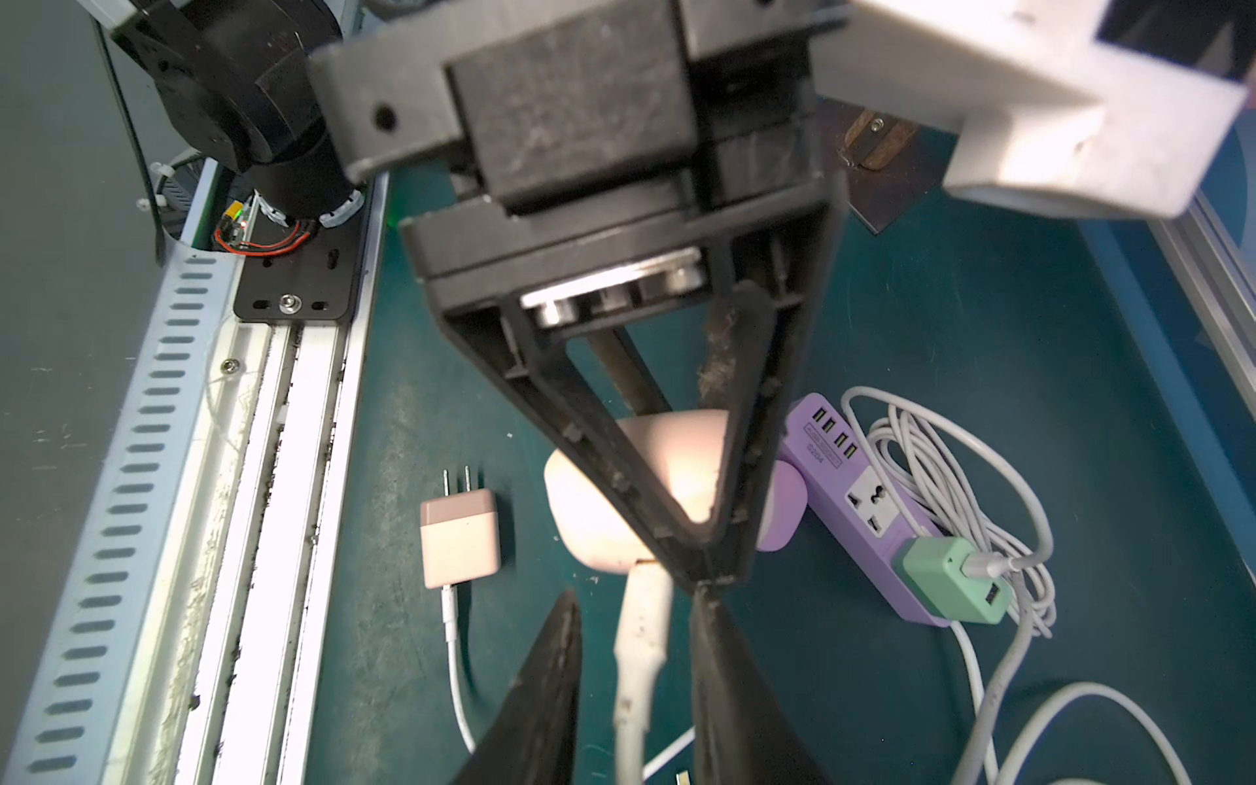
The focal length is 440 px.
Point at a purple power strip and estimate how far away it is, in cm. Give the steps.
Pixel: (821, 451)
Endpoints: (835, 537), (891, 501)
Size in pixels = sqrt((891 - 835)^2 + (537 - 501)^2) = 67 px
Physical size ≈ 4.5 cm
Depth = focal length * physical size / size in pixels = 440 * 4.5 / 67 = 29.6 cm
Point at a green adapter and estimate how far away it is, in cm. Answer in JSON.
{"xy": [965, 598], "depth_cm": 25.7}
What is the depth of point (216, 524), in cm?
26.2
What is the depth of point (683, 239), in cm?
6.2
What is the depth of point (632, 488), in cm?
9.0
